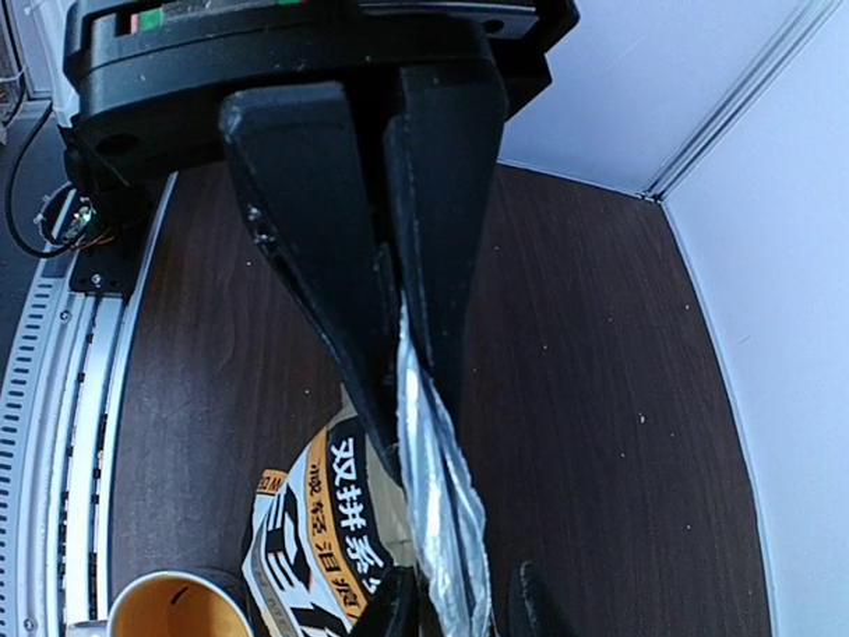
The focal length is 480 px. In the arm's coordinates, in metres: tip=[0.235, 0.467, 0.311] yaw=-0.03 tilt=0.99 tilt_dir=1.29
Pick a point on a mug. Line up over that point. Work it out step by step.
Mug: at (175, 620)
Going straight down, the gripper lands at: (461, 586)
Error right in the image ≈ -0.122 m
Error up in the image ≈ -0.050 m
Image right, in the arm's axes = (cos(yaw), sin(yaw)) = (cos(-0.03), sin(-0.03)) = (1.000, -0.030)
Image up, in the arm's axes = (-sin(yaw), cos(yaw)) = (0.030, 1.000)
Move = error right × image right + error up × image up = -0.122 × (1.000, -0.030) + (-0.050) × (0.030, 1.000) = (-0.123, -0.046) m
New position = tip + move = (0.235, 0.467) + (-0.123, -0.046) = (0.112, 0.421) m
Distance to move = √((-0.123)² + (-0.046)²) = 0.131 m
Lined up to begin with (within 0.02 m)? 0.131 ≥ 0.02, so no
